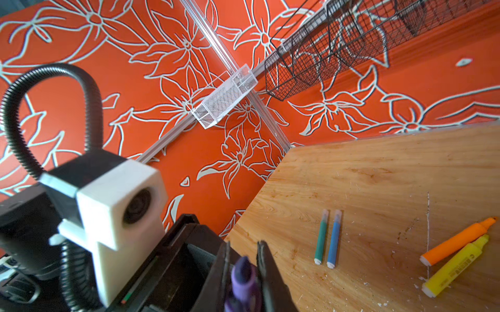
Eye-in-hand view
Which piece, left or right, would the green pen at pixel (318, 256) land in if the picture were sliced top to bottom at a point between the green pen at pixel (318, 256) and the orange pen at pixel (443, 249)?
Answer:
Left
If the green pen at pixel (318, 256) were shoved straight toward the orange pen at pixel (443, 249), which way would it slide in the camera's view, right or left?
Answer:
Right
